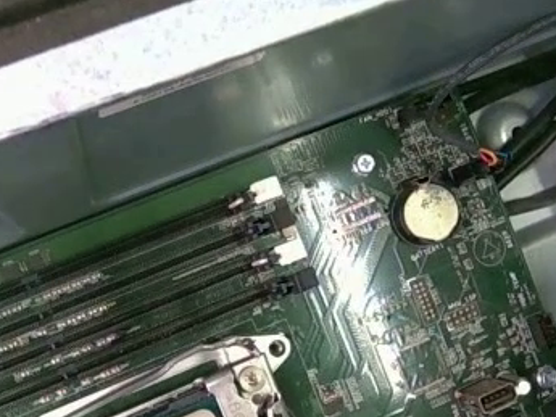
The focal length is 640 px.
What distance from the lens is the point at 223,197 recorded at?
0.212 m

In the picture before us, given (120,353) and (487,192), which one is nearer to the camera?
(120,353)

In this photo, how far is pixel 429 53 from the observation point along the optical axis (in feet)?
0.590

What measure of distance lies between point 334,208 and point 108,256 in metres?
0.078

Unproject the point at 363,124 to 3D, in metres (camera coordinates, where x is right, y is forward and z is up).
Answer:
(0.029, 0.230, 0.028)

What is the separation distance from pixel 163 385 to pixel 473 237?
12.0 centimetres

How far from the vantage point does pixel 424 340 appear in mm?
227

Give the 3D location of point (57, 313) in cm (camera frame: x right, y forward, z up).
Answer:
(-7.0, 19.4, -3.3)

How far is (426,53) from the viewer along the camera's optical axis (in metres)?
0.178

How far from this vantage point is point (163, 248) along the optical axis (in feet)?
0.672

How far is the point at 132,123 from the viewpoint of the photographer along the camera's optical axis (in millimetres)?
120

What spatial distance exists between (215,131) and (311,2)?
9.3 centimetres

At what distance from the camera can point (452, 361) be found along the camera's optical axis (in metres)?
0.228

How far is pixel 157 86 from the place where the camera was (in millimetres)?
64

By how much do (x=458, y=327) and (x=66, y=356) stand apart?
0.442 ft

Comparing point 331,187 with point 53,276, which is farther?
point 331,187

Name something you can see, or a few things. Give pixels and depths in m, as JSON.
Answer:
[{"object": "green motherboard", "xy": [439, 372], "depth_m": 0.226}]

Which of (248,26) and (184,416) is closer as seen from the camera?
(248,26)
